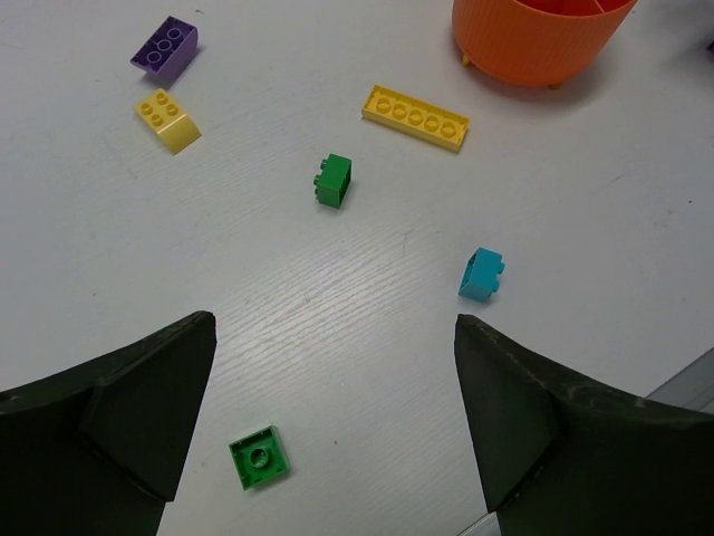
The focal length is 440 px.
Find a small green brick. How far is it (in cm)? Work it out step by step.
Position in the image: (259, 457)
Edge pixels: (250, 435), (268, 480)
Span in the image = sqrt((268 - 250)**2 + (480 - 435)**2) = 48 px
Actual span ~ 3.2 cm
Depth = focal length * actual span / span in the image = 440 * 3.2 / 48 = 29.3 cm
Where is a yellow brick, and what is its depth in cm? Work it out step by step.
Position in the image: (160, 111)
Edge pixels: (147, 97), (189, 143)
Span in the image = sqrt((189 - 147)**2 + (143 - 97)**2) = 62 px
Actual span ~ 5.6 cm
Depth = focal length * actual span / span in the image = 440 * 5.6 / 62 = 39.7 cm
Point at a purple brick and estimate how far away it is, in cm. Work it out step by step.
Position in the image: (167, 53)
Edge pixels: (152, 35), (186, 64)
Span in the image = sqrt((186 - 152)**2 + (64 - 35)**2) = 45 px
Actual span ~ 4.0 cm
Depth = focal length * actual span / span in the image = 440 * 4.0 / 45 = 39.1 cm
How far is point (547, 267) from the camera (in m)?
0.368
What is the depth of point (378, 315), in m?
0.352
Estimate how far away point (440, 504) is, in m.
0.310
